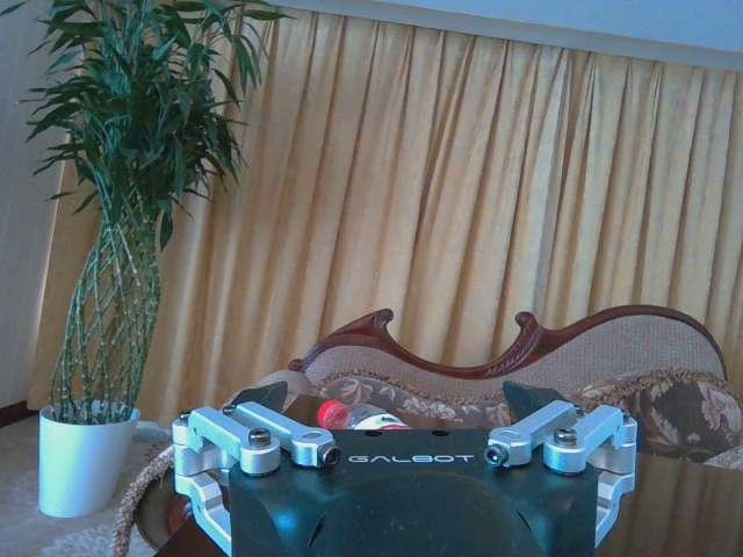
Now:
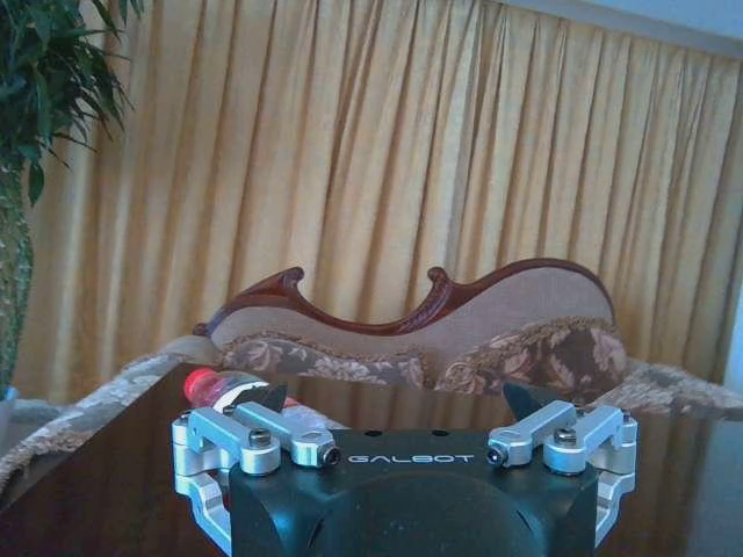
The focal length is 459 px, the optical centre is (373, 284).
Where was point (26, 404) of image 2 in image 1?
[142, 425]
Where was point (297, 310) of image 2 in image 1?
[386, 350]
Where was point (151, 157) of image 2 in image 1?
[257, 206]
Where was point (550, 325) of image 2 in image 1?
[650, 376]
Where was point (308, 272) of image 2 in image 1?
[396, 313]
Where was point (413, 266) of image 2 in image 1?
[500, 310]
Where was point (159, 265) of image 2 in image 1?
[259, 303]
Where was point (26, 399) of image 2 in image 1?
[143, 421]
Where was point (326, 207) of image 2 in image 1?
[414, 251]
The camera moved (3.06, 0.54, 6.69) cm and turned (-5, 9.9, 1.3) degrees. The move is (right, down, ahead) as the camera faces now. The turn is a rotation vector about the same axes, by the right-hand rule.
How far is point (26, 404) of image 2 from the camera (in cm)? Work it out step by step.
Match in image 1: (142, 425)
Lens distortion: small
Corrected for the turn = (142, 425) rotated by (5, -9.9, -1.3) degrees = (43, 402)
Parallax in x = 43 - 26 = 17 px
Pixels from centre = 43 - 373 = -330 px
Depth = (focal length · move right - pixels from centre · move ahead) / parallax = (459 · 3.06 - (-330) · 6.69) / 17 = (1404.54 - (-2207.7)) / 17 = 3612.24 / 17 = 212.5 cm
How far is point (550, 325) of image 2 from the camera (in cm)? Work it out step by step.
Match in image 1: (650, 376)
Lens distortion: small
Corrected for the turn = (650, 376) rotated by (5, -9.9, -1.3) degrees = (550, 324)
Parallax in y = 324 - 325 = -1 px, too small to triangulate
Estimated depth ≈ 164.0 cm
